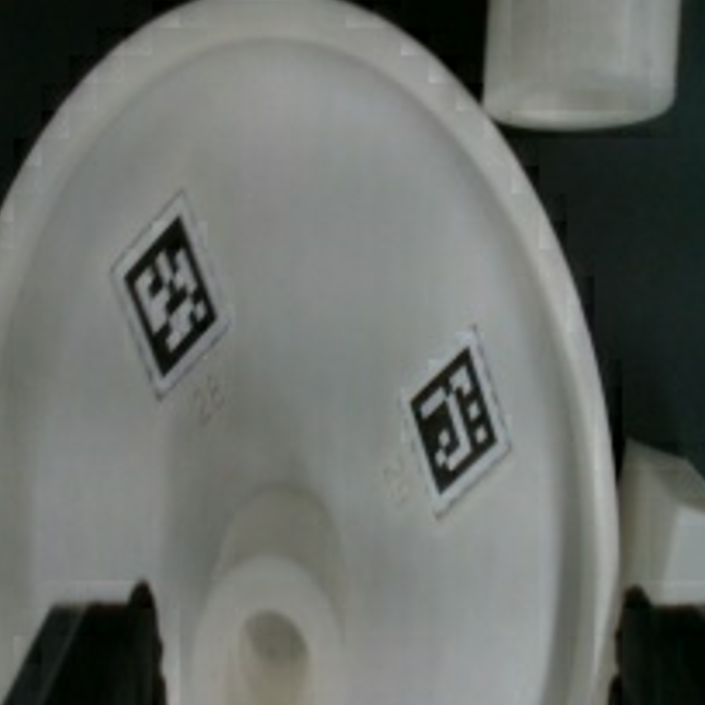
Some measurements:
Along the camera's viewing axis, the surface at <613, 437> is 177 millimeters out.
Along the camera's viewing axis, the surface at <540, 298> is 168 millimeters out.
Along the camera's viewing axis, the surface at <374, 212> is 164 millimeters out.
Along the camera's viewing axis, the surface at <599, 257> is 169 millimeters out.
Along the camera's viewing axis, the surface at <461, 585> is 181 millimeters out.
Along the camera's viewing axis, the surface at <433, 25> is 159 millimeters out.
